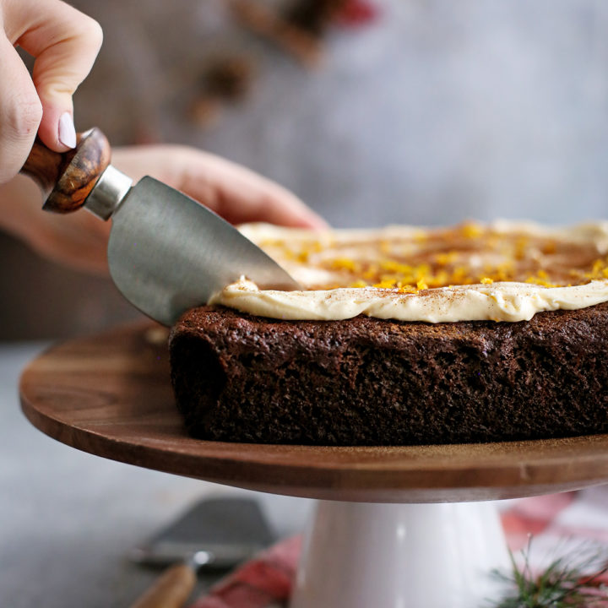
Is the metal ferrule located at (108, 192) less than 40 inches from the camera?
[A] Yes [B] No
A
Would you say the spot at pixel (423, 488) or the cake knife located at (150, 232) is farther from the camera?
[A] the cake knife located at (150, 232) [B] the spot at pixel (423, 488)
A
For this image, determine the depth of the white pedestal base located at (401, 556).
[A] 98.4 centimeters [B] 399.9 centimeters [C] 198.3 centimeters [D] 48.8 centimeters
D
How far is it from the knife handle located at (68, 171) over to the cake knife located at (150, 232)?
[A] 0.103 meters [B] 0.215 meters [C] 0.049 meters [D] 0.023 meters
C
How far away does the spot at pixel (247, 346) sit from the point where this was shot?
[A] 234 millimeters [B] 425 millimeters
B
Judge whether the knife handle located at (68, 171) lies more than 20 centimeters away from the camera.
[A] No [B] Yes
B
